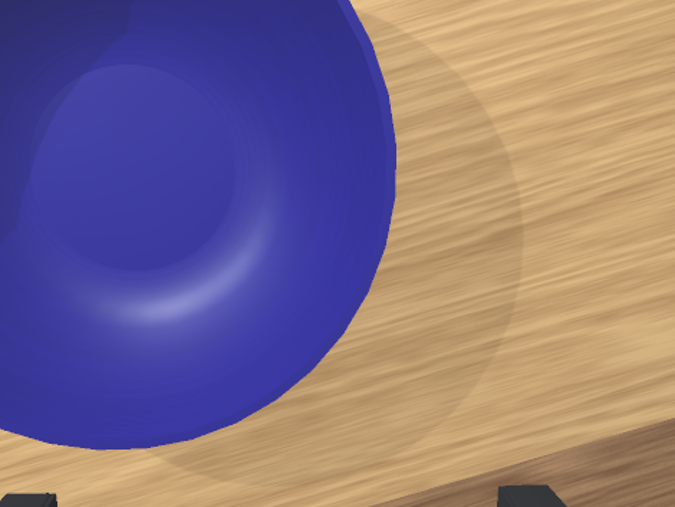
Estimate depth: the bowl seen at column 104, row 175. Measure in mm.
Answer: I'd estimate 221 millimetres.
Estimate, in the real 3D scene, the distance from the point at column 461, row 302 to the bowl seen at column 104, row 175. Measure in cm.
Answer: About 13.9 centimetres, straight-line.
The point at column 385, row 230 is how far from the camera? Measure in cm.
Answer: The depth is 19.1 centimetres.
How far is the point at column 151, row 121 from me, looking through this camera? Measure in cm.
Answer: Roughly 22.0 centimetres from the viewpoint.
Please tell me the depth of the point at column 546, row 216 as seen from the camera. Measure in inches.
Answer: About 9.7 inches.
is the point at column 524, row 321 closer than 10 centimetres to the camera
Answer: nope
